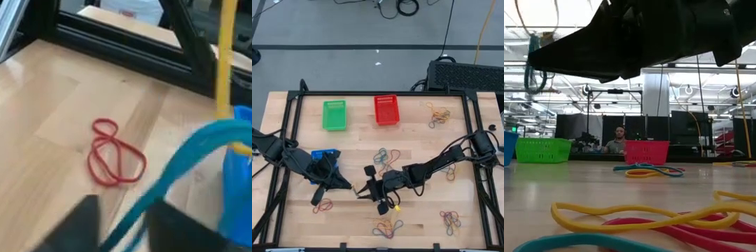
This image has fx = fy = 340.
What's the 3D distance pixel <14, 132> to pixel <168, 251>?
23.6 cm
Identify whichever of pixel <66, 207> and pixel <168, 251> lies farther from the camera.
pixel <66, 207>
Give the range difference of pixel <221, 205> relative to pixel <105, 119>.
-5.2 cm
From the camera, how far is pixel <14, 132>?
28.8 cm
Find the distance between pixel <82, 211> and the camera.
9.0 cm
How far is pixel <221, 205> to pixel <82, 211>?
21.4 cm
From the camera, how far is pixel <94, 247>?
7.0 cm
